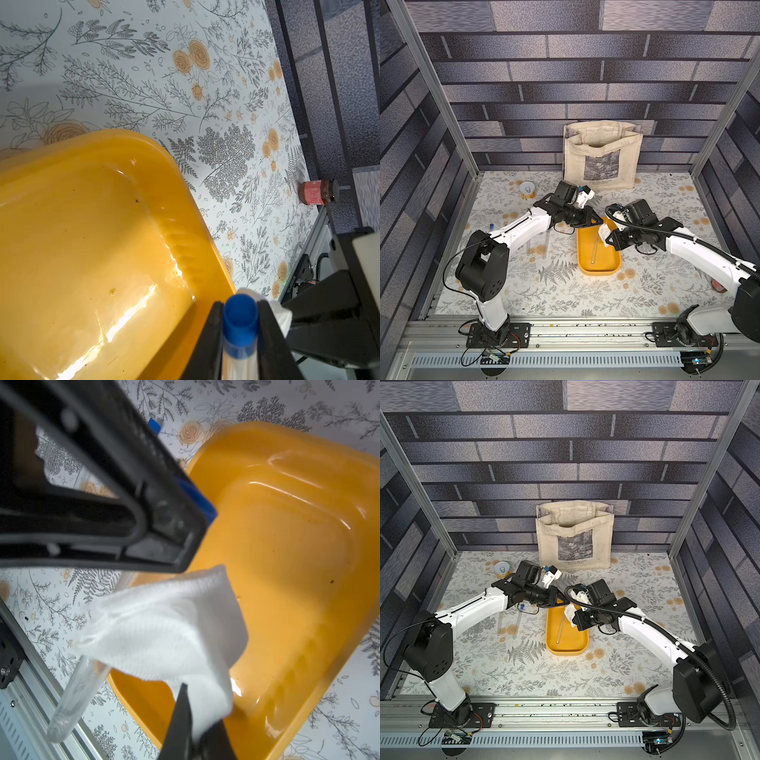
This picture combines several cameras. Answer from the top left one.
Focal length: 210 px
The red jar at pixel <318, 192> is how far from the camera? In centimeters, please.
Approx. 44.5 cm
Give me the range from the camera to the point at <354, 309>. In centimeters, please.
Approx. 11.2 cm
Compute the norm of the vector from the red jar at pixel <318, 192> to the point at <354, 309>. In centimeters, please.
Approx. 39.3 cm
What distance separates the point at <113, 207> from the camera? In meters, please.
Approx. 0.230 m
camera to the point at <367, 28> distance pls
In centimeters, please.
Approx. 37.8 cm
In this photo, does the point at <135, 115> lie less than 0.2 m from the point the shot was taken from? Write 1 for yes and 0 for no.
0
